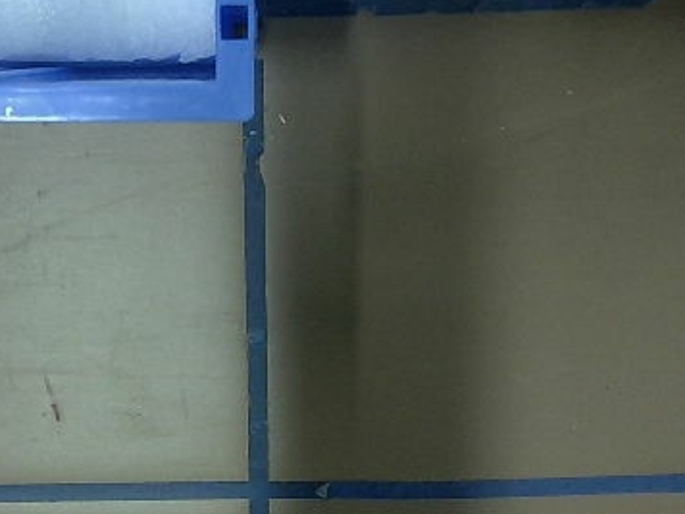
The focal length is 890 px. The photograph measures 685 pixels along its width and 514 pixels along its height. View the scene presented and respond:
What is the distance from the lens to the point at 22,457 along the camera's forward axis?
17.14 inches

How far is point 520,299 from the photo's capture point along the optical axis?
1.442 feet

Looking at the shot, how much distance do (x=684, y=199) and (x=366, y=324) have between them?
15.8cm

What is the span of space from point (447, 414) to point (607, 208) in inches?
4.91

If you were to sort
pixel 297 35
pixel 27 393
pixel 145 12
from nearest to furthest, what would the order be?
pixel 145 12 → pixel 297 35 → pixel 27 393

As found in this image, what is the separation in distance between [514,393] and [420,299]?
0.069 metres

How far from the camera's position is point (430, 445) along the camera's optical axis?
45.3cm

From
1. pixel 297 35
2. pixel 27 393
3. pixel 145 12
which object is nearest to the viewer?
pixel 145 12

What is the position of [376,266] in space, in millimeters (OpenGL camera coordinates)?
(16, -5, -430)

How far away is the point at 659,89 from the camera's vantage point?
423 millimetres

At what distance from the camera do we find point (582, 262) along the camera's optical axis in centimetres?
43.8

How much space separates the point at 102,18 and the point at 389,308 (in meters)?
0.188

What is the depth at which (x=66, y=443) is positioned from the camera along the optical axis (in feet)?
1.430

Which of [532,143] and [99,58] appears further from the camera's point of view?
[532,143]

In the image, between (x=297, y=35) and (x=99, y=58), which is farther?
(x=297, y=35)

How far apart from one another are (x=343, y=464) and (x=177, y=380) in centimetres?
9.4

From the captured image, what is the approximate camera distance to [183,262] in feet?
1.380

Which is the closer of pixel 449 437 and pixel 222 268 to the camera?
pixel 222 268

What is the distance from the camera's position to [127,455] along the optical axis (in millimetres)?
440

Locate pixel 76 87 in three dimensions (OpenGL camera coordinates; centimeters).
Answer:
(-8.1, 5.2, -26.6)

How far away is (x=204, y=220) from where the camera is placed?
41.7 centimetres

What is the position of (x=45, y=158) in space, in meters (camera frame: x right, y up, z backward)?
(-0.138, 0.046, -0.404)

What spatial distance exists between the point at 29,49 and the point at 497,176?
218 millimetres
